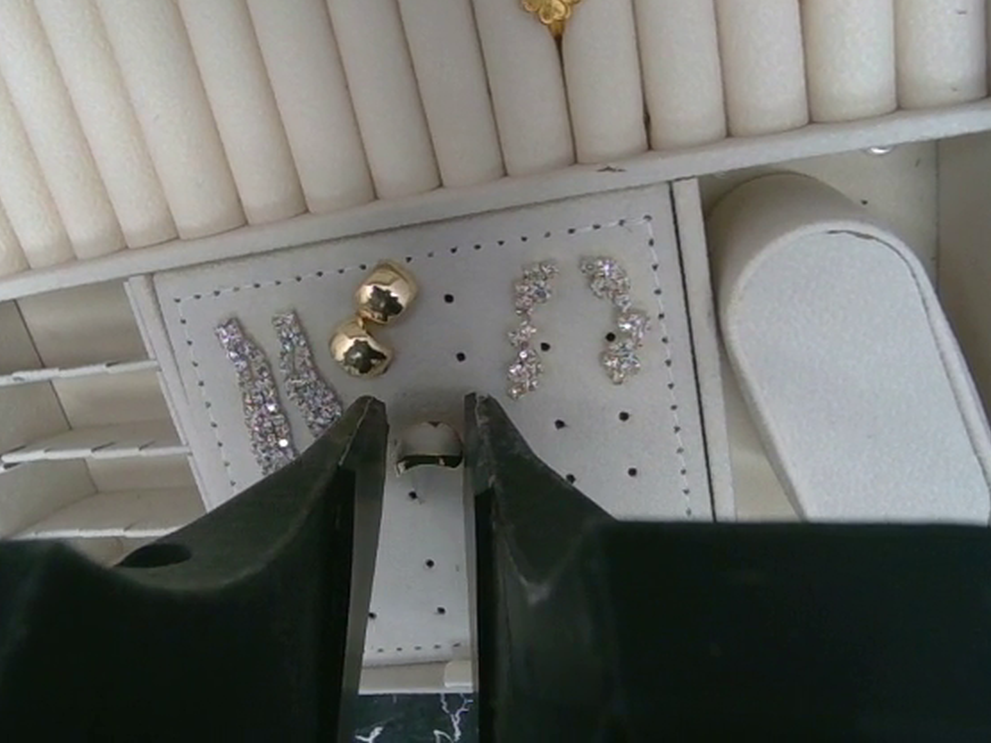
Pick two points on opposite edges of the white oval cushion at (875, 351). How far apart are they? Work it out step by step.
True size ≈ 3.3 cm
Edge pixels: (747, 403), (947, 323)
Apparent size = √((947 - 747)² + (403 - 323)²) = 215 px
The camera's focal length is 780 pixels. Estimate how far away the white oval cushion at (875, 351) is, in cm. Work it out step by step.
Depth = focal length × true size / apparent size = 780 × 3.3 / 215 = 12.0 cm
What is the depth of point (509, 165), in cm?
14.1
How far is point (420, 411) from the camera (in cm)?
15.4
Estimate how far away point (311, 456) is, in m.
0.114
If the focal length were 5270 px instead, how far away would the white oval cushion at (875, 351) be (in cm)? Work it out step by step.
Depth = focal length × true size / apparent size = 5270 × 3.3 / 215 = 80.9 cm
